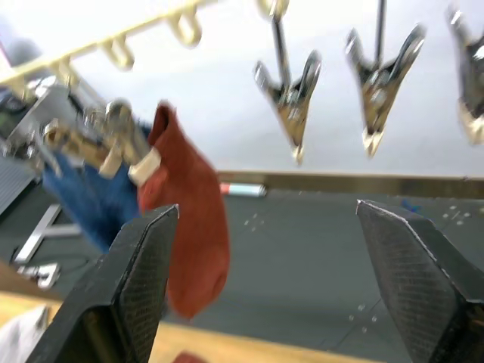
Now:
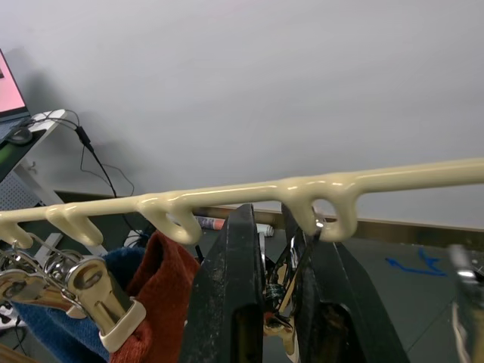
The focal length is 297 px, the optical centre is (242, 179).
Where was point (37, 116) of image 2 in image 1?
[28, 85]
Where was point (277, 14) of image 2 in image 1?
out of view
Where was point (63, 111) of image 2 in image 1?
[54, 79]
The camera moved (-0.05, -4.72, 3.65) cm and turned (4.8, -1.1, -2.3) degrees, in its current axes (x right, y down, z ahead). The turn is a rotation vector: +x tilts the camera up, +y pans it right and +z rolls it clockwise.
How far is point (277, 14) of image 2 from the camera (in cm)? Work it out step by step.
Same point in image 1: out of view, so can't triangulate
Depth by eye ≈ 68.2 cm
